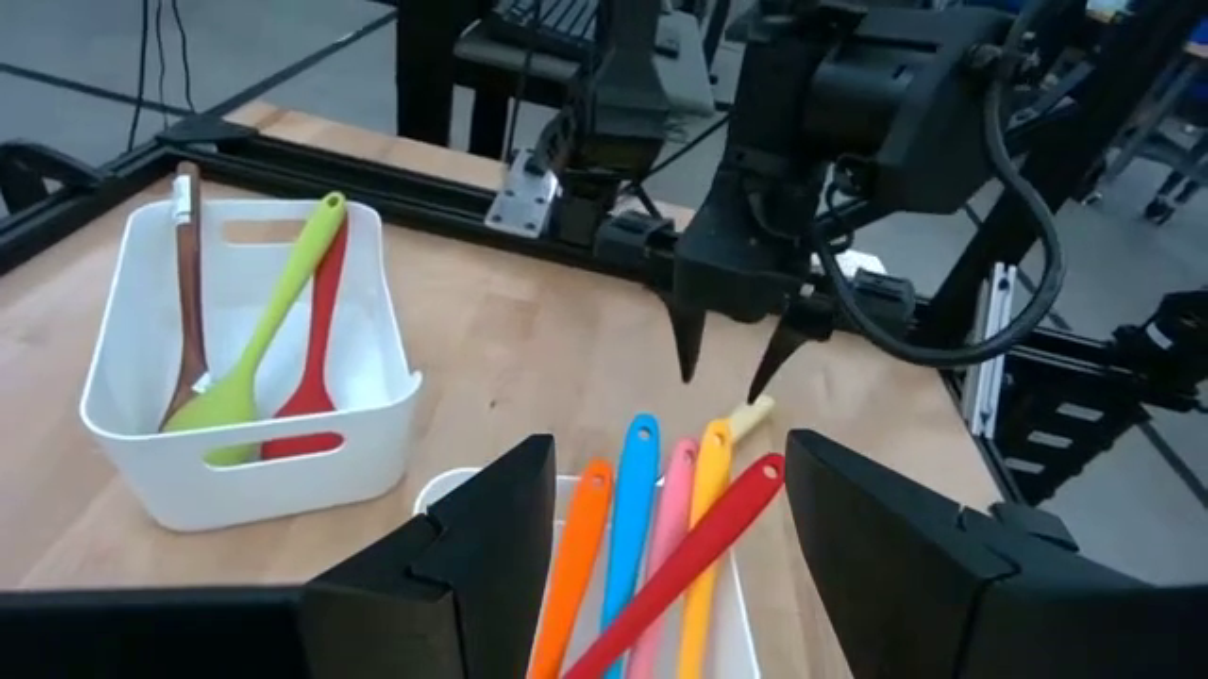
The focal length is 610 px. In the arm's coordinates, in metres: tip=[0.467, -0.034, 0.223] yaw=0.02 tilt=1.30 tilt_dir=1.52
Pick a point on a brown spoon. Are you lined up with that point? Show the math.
Brown spoon: pixel (191, 293)
Going straight down, the gripper lands: below the picture
Gap right in the picture ≈ -0.220 m
Gap up in the picture ≈ 0.221 m
Picture right, in the arm's axes = (cos(yaw), sin(yaw)) = (cos(0.02), sin(0.02)) = (1.000, 0.020)
Picture up, in the arm's axes = (-sin(yaw), cos(yaw)) = (-0.020, 1.000)
Move = gap right × picture right + gap up × picture up = -0.220 × (1.000, 0.020) + 0.221 × (-0.020, 1.000) = (-0.224, 0.217) m
Goal = tip + move = (0.467, -0.034) + (-0.224, 0.217) = (0.243, 0.183) m
Distance to move = √((-0.224)² + 0.217²) = 0.312 m
Lined up (within 0.02 m)? 0.312 ≥ 0.02, so no
